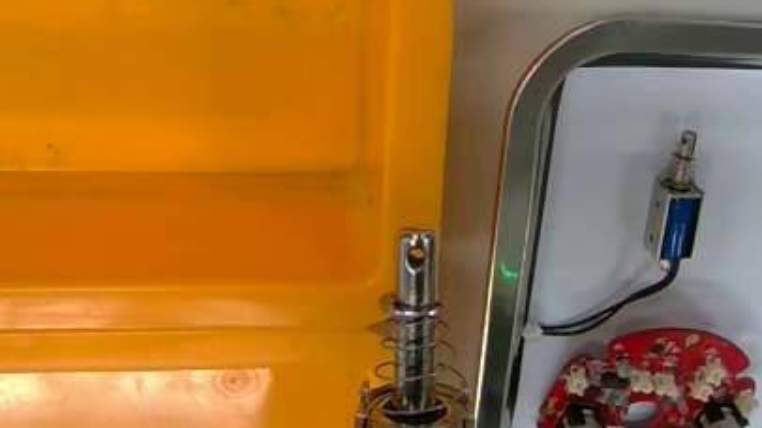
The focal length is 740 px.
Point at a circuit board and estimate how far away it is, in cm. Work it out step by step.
Location: (642, 389)
Edges: (539, 417), (743, 375)
Apparent size = √((743 − 539)² + (417 − 375)²) = 208 px
Real size ≈ 9.0 cm
Depth = focal length × real size / apparent size = 740 × 9.0 / 208 = 32.0 cm
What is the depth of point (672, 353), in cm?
30.3
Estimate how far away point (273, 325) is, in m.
0.217
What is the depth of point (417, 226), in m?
0.209
